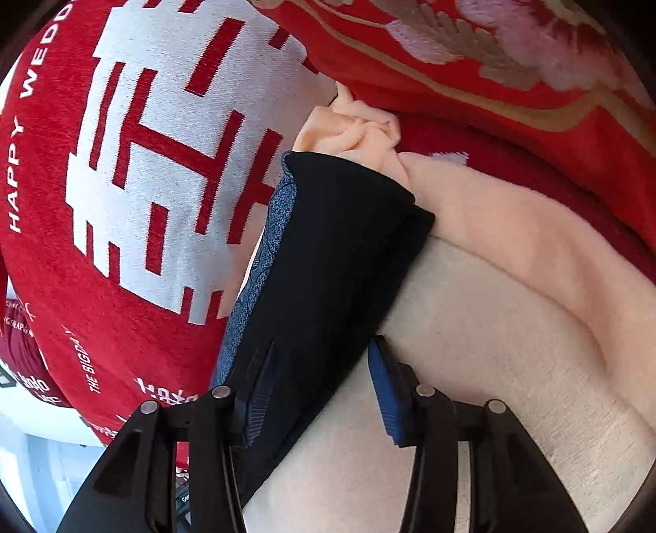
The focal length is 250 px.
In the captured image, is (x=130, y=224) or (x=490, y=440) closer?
(x=490, y=440)

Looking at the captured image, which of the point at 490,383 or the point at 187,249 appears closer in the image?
the point at 490,383

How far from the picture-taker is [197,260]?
0.855ft

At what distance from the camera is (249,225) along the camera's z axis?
264 millimetres

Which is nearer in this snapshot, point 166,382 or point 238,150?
point 238,150

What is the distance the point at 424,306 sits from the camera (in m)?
0.116

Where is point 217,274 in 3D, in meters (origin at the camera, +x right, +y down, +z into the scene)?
(-0.124, -0.006, 0.281)

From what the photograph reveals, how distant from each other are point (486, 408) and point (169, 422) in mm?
108

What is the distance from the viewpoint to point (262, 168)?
232 millimetres

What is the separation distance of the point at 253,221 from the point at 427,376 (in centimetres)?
22.9

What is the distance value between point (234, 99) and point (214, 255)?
0.551 feet

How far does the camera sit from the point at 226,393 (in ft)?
0.251

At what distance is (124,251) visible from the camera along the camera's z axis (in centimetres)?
22.5

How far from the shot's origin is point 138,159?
17.9 centimetres

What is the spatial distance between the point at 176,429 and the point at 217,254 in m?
0.229

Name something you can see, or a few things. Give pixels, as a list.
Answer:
- cream blanket [492, 349]
- pants [328, 263]

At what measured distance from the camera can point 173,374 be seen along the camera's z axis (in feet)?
1.145

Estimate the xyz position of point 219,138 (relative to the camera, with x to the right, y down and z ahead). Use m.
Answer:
(-0.097, -0.133, 0.197)
